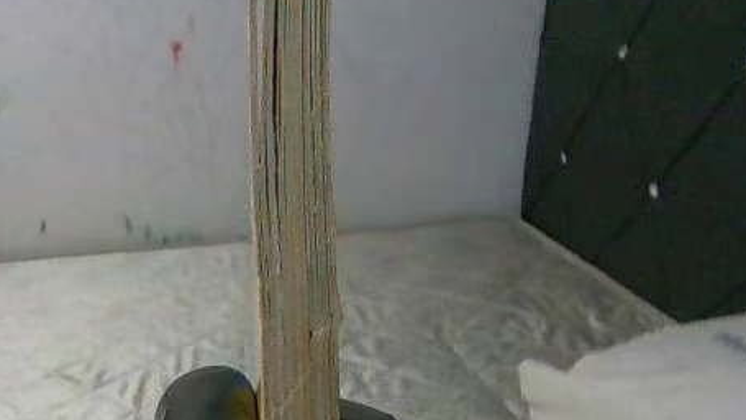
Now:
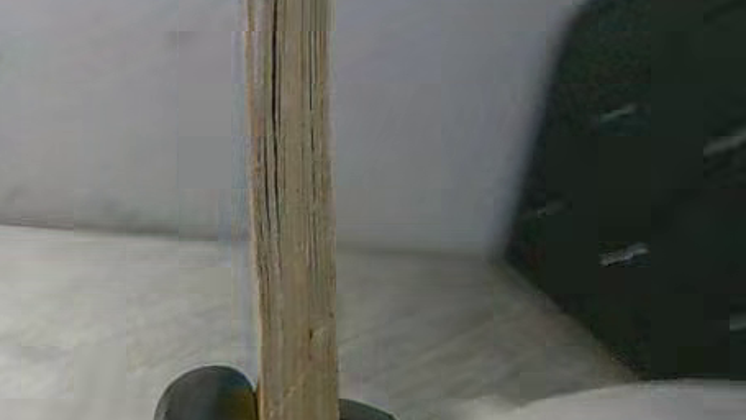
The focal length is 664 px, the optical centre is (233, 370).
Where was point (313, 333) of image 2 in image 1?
moved
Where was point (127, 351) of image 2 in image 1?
[171, 368]
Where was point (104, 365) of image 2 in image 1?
[151, 384]
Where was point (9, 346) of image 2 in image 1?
[59, 380]
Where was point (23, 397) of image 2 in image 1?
out of view
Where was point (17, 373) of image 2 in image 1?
[71, 405]
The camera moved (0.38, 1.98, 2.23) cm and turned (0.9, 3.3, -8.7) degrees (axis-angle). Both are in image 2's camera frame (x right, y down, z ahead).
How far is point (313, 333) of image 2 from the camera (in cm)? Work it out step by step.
In image 1: it moved, so can't triangulate
Depth by eye ≈ 7.0 cm
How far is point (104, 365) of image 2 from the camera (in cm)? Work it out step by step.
In image 1: (151, 384)
Lens distortion: small
Corrected for the turn = (151, 384) rotated by (-0.9, -3.3, 8.7) degrees = (110, 379)
Disparity in y = 379 - 365 = 14 px
Pixels from centre = 379 - 370 = 9 px
Depth = (focal length × move down - pixels from centre × move ahead) / disparity = (664 × 1.98 - 9 × 2.23) / 14 = (1314.72 - 20.07) / 14 = 1294.65 / 14 = 92.5 cm
